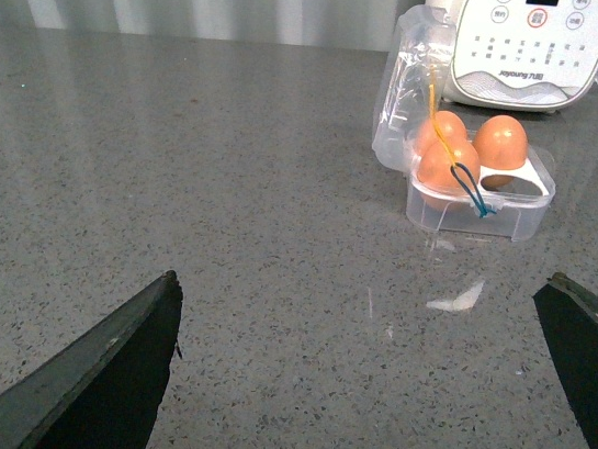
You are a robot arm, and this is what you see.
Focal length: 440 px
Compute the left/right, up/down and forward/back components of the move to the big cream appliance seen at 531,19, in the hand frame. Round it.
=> Right: 21 centimetres, up: 0 centimetres, forward: 40 centimetres.
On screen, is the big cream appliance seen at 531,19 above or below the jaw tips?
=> Above.
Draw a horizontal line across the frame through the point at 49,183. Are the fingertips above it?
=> No.
